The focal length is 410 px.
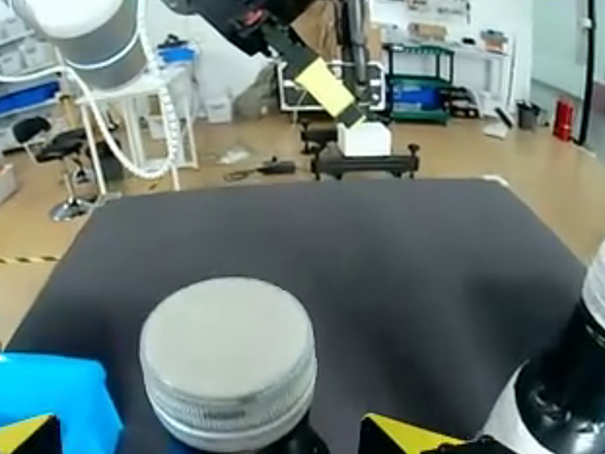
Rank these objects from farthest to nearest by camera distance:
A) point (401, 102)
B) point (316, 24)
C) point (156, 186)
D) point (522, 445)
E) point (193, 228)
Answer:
point (401, 102)
point (316, 24)
point (156, 186)
point (193, 228)
point (522, 445)

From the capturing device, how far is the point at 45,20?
1.061 feet

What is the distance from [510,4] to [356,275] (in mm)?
4899

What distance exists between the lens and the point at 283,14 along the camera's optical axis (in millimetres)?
335

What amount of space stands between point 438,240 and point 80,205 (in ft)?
7.875

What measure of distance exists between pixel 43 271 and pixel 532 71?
5.208 metres

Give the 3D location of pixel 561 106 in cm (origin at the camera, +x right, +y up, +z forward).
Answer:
(268.8, 129.3, 348.9)

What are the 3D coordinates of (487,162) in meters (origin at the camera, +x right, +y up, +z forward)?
(1.419, 0.514, 2.901)

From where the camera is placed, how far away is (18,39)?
3137mm

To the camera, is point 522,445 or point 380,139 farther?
point 380,139

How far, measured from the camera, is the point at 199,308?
0.297 feet

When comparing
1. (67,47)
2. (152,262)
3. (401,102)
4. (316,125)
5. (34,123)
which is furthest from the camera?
(401,102)

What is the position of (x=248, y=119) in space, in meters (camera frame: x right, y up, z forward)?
(-0.500, 1.046, 3.893)

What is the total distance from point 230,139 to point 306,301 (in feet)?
10.250

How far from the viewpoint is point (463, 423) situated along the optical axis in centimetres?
27.1

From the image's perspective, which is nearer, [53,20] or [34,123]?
[53,20]

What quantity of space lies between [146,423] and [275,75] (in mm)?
3942

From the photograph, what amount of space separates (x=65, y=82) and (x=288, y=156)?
2463 mm

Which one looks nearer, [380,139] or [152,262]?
[152,262]

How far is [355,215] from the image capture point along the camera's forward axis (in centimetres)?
55.0

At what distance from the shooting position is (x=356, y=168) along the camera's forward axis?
96.90 inches

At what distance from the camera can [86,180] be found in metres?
2.684

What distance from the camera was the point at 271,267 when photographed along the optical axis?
447 mm
